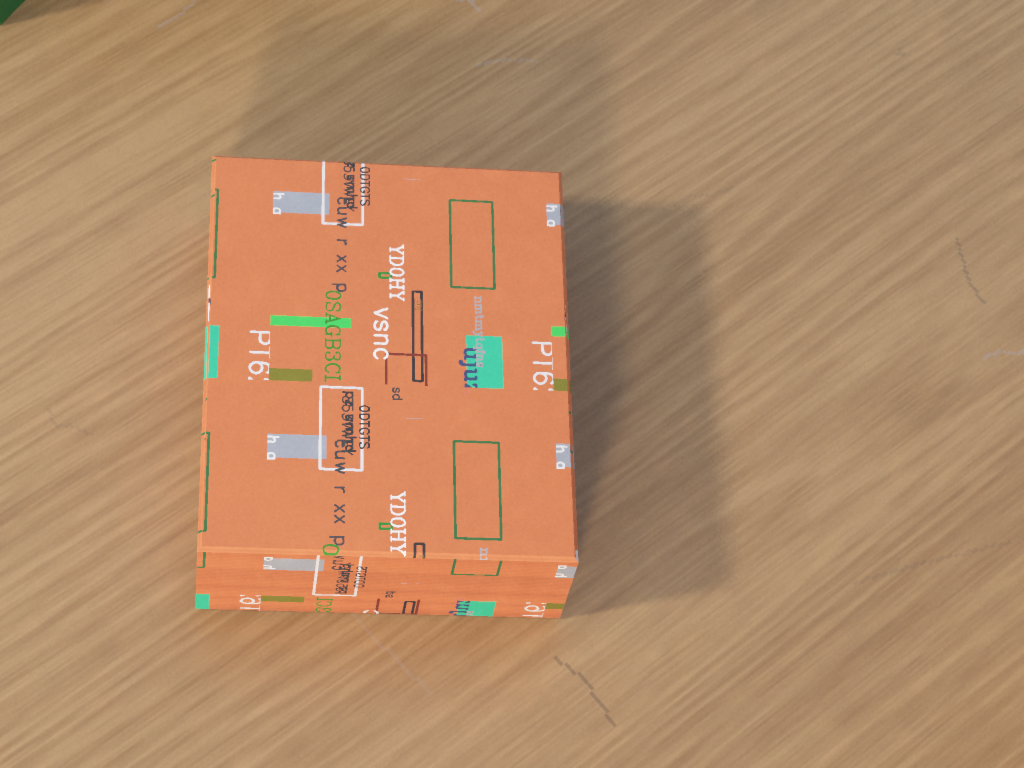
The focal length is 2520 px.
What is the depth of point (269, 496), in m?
0.464
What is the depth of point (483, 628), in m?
0.486
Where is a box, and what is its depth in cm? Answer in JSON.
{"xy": [386, 391], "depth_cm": 47.8}
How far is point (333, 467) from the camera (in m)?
0.469
